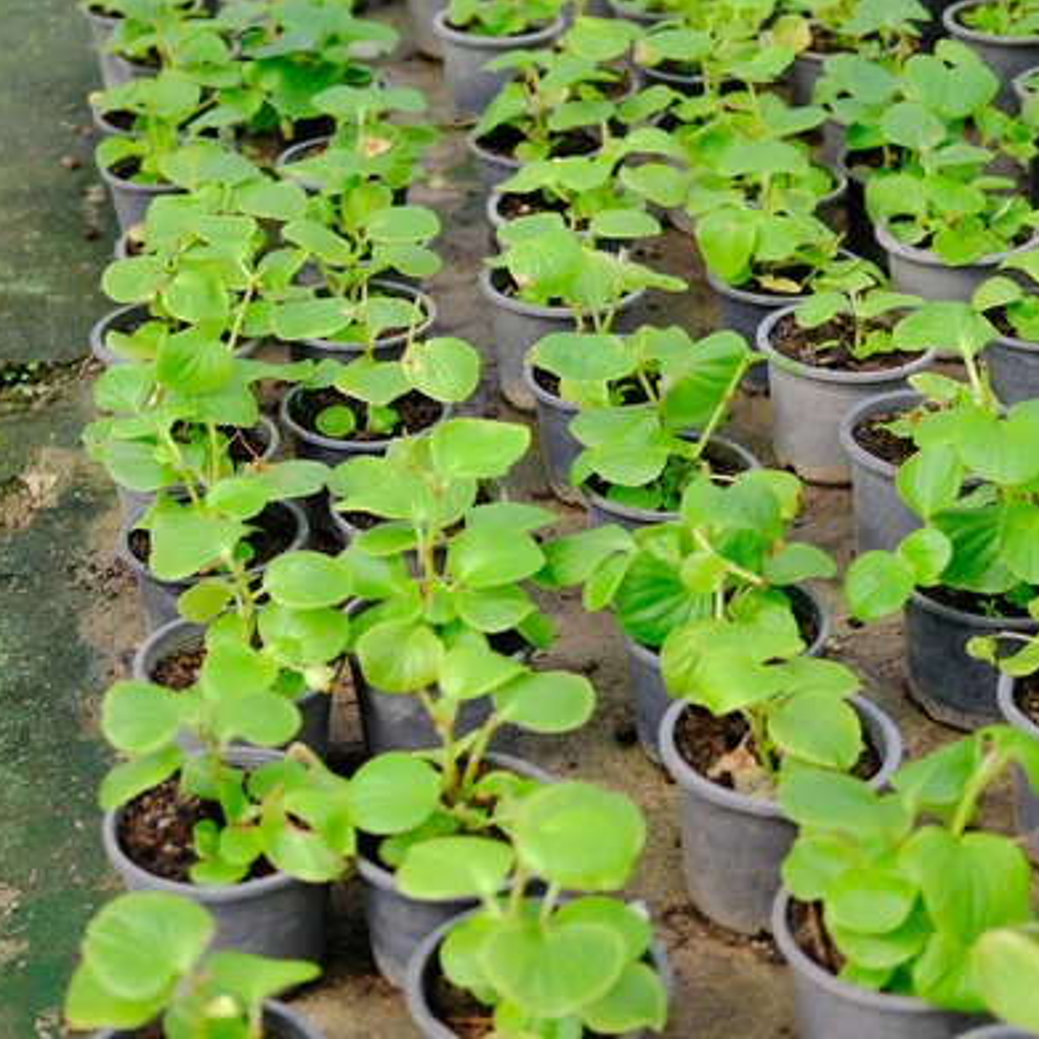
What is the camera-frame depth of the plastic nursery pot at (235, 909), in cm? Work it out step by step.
Edges: (124, 887), (329, 887)
Actual span across the line of sight ≈ 24.9 cm
Apparent span = 329 - 124 = 205 px
Focal length ≈ 1980 px
Depth = focal length · actual span / apparent span = 1980 · 24.9 / 205 = 240.5 cm
